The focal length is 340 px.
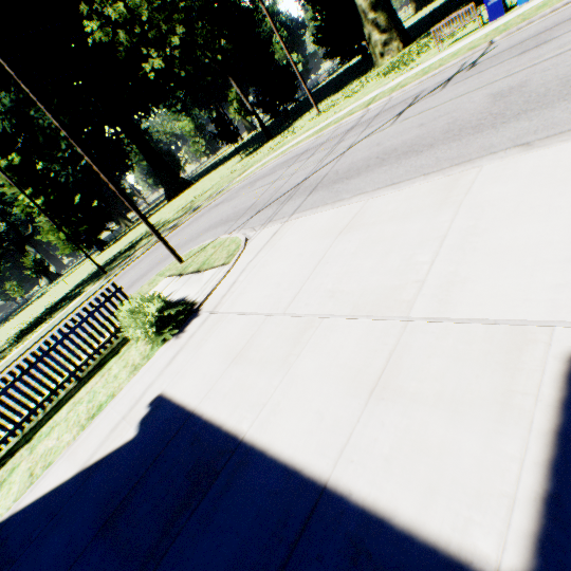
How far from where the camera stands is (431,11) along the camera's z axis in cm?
4295

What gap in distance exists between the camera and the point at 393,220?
5501mm

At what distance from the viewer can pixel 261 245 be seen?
8.56 meters

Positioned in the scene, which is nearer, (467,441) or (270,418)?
(467,441)

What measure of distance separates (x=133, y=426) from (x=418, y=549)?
15.0 ft

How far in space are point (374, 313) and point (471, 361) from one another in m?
1.35

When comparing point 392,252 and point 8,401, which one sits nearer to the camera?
point 392,252

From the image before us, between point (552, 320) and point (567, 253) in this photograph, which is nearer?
point (552, 320)

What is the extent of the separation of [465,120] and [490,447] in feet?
23.9

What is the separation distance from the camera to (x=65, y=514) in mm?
4483

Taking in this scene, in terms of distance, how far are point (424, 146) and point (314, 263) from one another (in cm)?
397

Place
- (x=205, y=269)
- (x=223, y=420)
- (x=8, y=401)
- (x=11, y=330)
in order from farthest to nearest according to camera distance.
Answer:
(x=11, y=330) → (x=8, y=401) → (x=205, y=269) → (x=223, y=420)

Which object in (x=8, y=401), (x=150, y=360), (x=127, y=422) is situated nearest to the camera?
(x=127, y=422)

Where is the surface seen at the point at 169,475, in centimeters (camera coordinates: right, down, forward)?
(-136, 223, 391)

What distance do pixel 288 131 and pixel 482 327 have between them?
28491 millimetres

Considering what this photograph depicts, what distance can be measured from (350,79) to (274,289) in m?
34.5

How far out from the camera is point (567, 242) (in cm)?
324

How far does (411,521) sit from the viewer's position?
2.21 m

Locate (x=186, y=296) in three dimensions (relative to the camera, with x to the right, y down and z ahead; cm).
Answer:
(-256, 29, 872)

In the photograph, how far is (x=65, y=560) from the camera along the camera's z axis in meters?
3.78

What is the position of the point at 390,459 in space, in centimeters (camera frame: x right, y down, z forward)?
(82, 136, 261)

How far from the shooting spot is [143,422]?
520 centimetres

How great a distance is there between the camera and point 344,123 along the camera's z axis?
1613 cm
